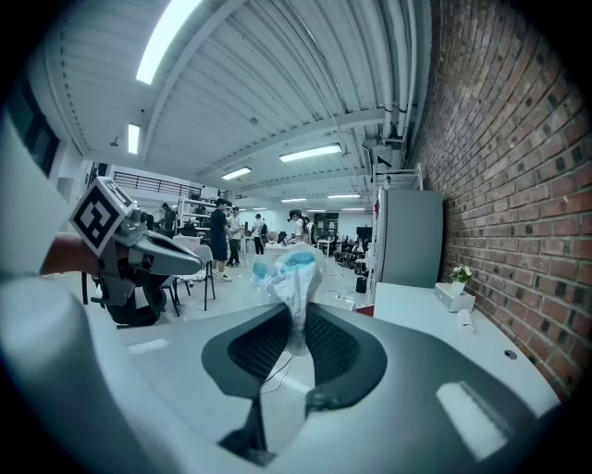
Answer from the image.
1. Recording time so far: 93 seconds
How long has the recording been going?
93 seconds
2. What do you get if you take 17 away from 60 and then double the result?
You get 86, because 60 minus 17 is 43 and twice 43 is 86.
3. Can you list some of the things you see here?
I can see a gripper, a crumpled white and blue bundle, a white table, a grey cabinet, chairs, a small plant and several people.
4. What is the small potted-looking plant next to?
The brick wall
5. What's the camera's distance to the surface at [278, 154] in feet? Tell me briefly.
9.8 ft or so.
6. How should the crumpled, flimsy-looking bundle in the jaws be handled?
Hold it with a gentle but steady grip and move it slowly so it doesn't tear or slip out.
7. checking depth order, the wad near [289, 275] or the surface at [258, 152] nearer the camera? Tell me briefly.
The wad near [289, 275], I think.
